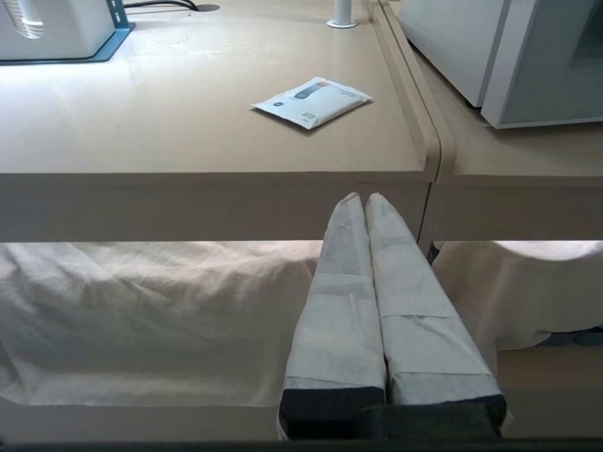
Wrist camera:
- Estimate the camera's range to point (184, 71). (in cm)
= 61.4
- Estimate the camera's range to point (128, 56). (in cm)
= 66.7
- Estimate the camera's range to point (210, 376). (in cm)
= 77.0
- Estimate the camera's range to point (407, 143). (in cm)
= 45.0
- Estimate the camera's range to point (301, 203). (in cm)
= 44.2
